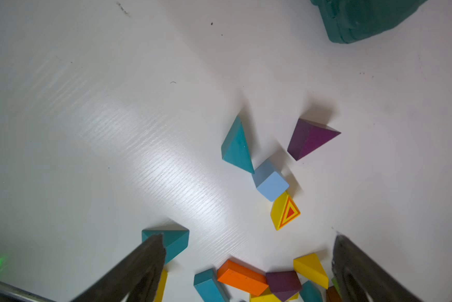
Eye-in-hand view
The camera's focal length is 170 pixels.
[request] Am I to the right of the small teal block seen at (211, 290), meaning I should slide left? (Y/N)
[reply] Y
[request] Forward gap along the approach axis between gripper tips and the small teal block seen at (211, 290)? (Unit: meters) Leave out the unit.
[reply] 0.083
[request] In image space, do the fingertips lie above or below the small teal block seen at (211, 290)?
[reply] above
